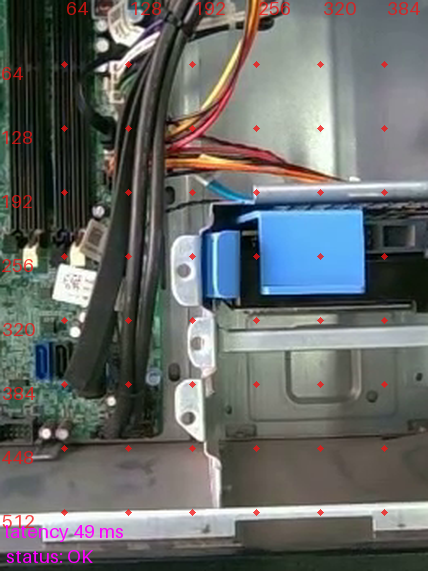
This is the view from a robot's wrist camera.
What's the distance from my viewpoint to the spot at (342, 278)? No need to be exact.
Around 159 millimeters.
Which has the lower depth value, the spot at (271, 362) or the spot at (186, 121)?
The nearer one is the spot at (186, 121).
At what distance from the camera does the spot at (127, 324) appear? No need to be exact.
The spot at (127, 324) sits about 233 millimeters away.
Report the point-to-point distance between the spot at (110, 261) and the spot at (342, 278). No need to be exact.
Roughly 97 millimeters.
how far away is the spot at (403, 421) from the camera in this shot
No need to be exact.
I'd say 315 millimeters.
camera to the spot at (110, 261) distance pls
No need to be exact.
Looks like 228 millimeters.
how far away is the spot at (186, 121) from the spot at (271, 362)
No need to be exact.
About 129 millimeters, straight-line.
